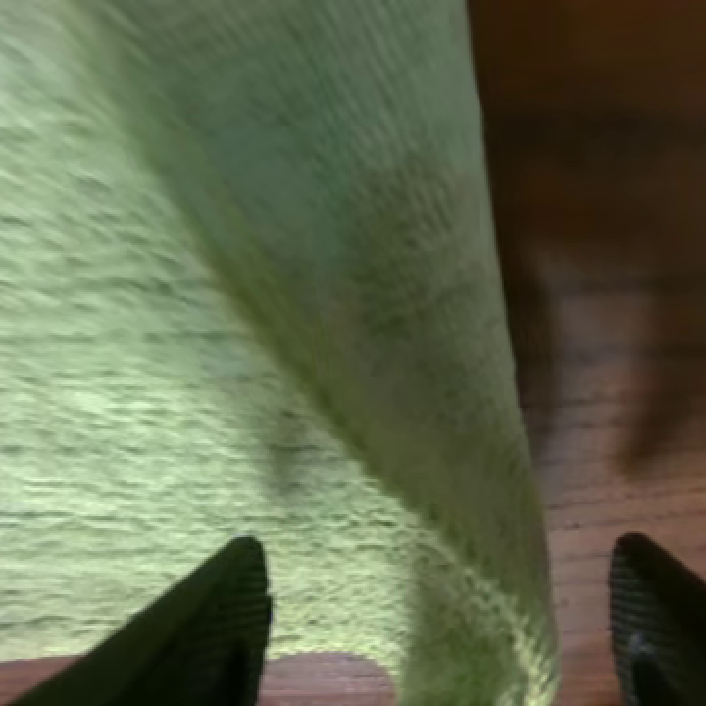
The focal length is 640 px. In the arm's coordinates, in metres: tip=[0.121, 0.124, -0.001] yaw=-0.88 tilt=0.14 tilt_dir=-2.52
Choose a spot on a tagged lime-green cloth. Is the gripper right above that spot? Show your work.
Tagged lime-green cloth: pixel (159, 353)
Where the gripper would land: (430, 555)
Error right in the picture ≈ -0.034 m
Error up in the picture ≈ 0.036 m
Picture right, in the arm's axes = (cos(yaw), sin(yaw)) = (cos(-0.88), sin(-0.88)) = (0.637, -0.771)
Picture up, in the arm's axes = (-sin(yaw), cos(yaw)) = (0.771, 0.637)
Move = error right × picture right + error up × picture up = -0.034 × (0.637, -0.771) + 0.036 × (0.771, 0.637) = (0.006, 0.049) m
Goal = tip + move = (0.121, 0.124) + (0.006, 0.049) = (0.127, 0.173) m
Length of the move = √(0.006² + 0.049²) = 0.049 m
Lined up (within 0.02 m)? 0.049 ≥ 0.02, so no
